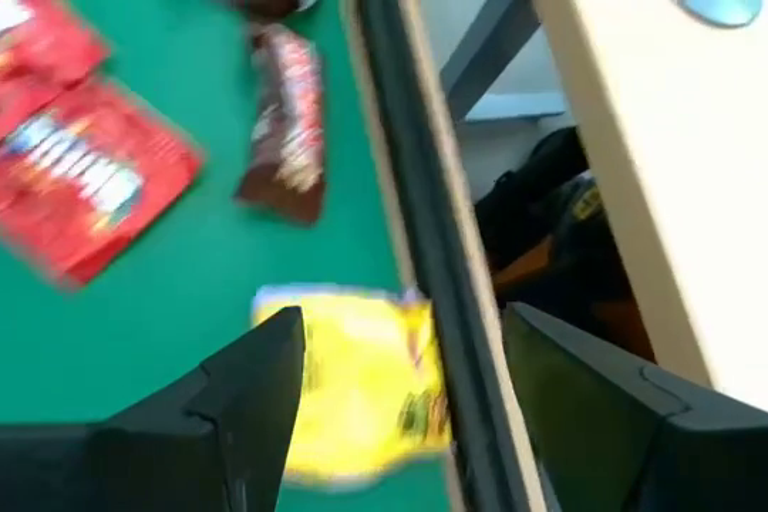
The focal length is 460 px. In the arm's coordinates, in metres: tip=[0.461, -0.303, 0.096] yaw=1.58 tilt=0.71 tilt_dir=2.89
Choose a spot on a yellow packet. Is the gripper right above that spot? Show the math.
Yellow packet: pixel (352, 384)
Where the gripper would land: (341, 361)
Offset right in the picture ~ 0.004 m
Offset up in the picture ~ -0.009 m
Picture right, in the arm's axes = (cos(yaw), sin(yaw)) = (cos(1.58), sin(1.58)) = (-0.009, 1.000)
Picture up, in the arm's axes = (-sin(yaw), cos(yaw)) = (-1.000, -0.009)
Move = offset right * picture right + offset up * picture up = 0.004 * (-0.009, 1.000) + (-0.009) * (-1.000, -0.009) = (0.009, 0.004) m
Goal = tip + move = (0.461, -0.303) + (0.009, 0.004) = (0.470, -0.299) m
Distance to move = sqrt(0.009**2 + 0.004**2) = 0.010 m
Lined up (within 0.02 m)? 0.010 < 0.02, so yes
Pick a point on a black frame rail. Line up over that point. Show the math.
Black frame rail: pixel (423, 242)
Where the gripper would land: (341, 361)
Offset right in the picture ~ 0.037 m
Offset up in the picture ~ 0.053 m
Picture right, in the arm's axes = (cos(yaw), sin(yaw)) = (cos(1.58), sin(1.58)) = (-0.009, 1.000)
Picture up, in the arm's axes = (-sin(yaw), cos(yaw)) = (-1.000, -0.009)
Move = offset right * picture right + offset up * picture up = 0.037 * (-0.009, 1.000) + 0.053 * (-1.000, -0.009) = (-0.053, 0.037) m
Goal = tip + move = (0.461, -0.303) + (-0.053, 0.037) = (0.408, -0.266) m
Distance to move = sqrt((-0.053)**2 + 0.037**2) = 0.065 m
Lined up already (within 0.02 m)? 0.065 >= 0.02, so no
